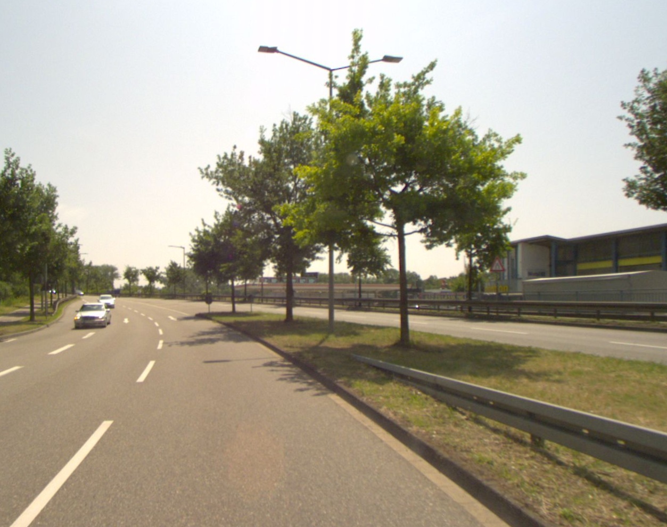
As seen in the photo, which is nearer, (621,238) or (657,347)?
(657,347)

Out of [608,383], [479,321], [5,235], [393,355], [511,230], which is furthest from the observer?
[511,230]

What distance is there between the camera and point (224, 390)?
828 cm

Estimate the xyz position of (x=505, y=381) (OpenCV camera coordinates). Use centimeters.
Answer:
(270, 202, 882)

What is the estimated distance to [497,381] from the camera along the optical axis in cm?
881

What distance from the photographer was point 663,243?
35167mm

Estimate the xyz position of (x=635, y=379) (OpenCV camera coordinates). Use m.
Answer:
(4.52, 1.88, 8.76)

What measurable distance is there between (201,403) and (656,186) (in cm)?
1764

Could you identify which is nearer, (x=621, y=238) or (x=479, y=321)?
(x=479, y=321)

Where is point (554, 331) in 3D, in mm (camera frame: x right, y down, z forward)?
(7263, 2478, 18869)

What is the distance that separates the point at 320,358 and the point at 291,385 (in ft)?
8.44

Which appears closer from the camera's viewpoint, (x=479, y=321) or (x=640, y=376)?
(x=640, y=376)

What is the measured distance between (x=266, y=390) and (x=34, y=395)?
4286 mm

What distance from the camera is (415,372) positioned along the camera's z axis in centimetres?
958

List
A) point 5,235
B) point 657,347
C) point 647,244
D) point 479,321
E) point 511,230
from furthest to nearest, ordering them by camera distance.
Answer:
point 647,244 → point 511,230 → point 479,321 → point 5,235 → point 657,347

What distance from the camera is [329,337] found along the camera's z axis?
53.1ft

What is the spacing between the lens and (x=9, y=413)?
20.9ft

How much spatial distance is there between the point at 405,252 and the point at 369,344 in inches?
120

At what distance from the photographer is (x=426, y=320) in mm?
25153

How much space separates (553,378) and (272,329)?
12.4m

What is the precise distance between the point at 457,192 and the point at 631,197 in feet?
27.1

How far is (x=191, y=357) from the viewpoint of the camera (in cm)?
1282

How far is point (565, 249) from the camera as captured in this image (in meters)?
42.7
